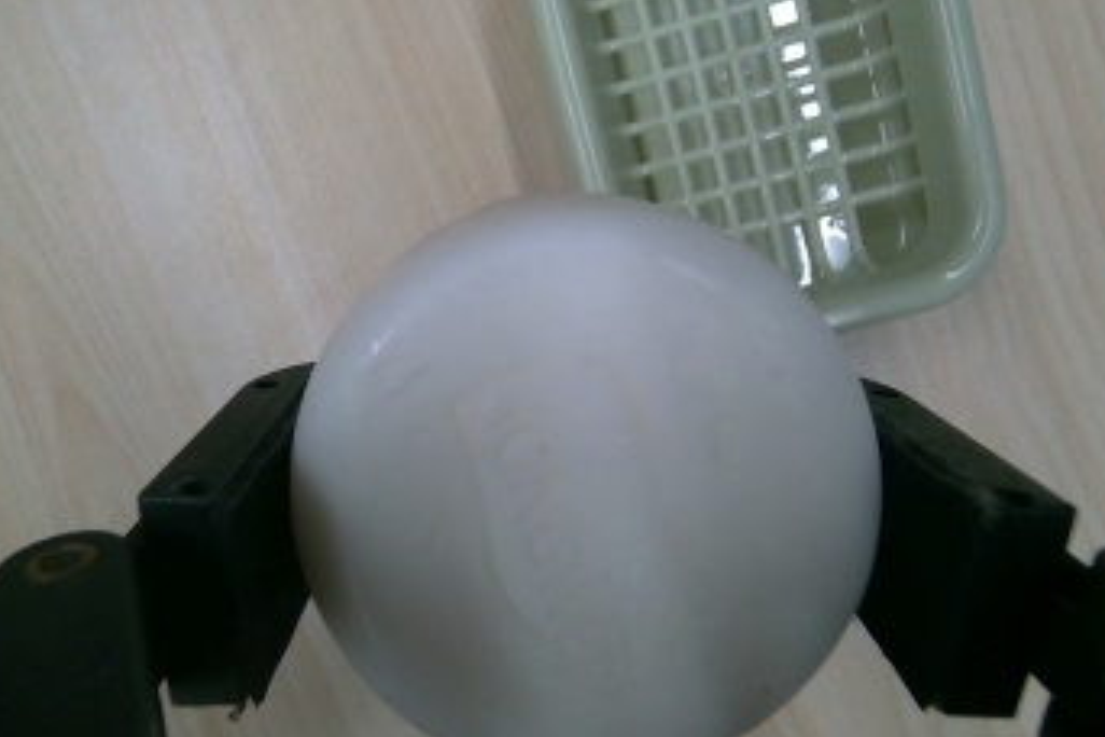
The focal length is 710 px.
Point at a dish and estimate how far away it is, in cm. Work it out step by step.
Pixel: (780, 114)
Edge pixels: (576, 148), (993, 148)
Span in the image = 993 − 576 = 417 px
True span ≈ 8.5 cm
Distance = focal length × true span ÷ span in the image = 710 × 8.5 ÷ 417 = 14.5 cm
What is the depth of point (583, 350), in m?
0.067
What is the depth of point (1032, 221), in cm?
17.7
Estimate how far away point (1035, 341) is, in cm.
18.0
